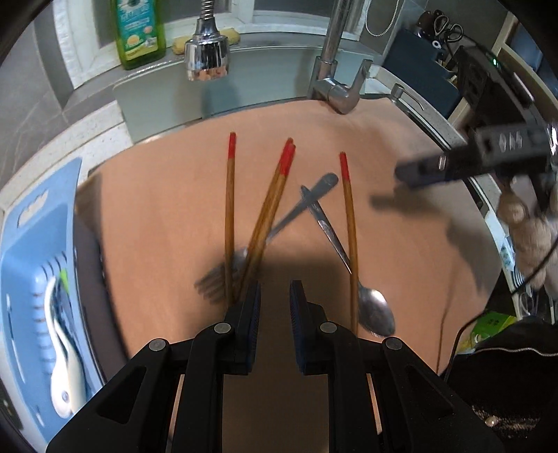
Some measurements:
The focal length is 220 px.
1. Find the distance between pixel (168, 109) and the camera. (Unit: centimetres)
25.1
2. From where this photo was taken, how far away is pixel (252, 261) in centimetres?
17.6
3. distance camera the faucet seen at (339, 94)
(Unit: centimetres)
25.8
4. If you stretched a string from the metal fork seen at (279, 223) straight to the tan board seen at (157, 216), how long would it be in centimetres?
11.9
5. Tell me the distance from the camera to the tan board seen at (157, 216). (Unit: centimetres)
18.6
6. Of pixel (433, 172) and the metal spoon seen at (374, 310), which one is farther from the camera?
metal spoon seen at (374, 310)
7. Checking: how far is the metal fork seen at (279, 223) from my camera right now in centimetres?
19.4
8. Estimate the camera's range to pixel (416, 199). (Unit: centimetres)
22.9
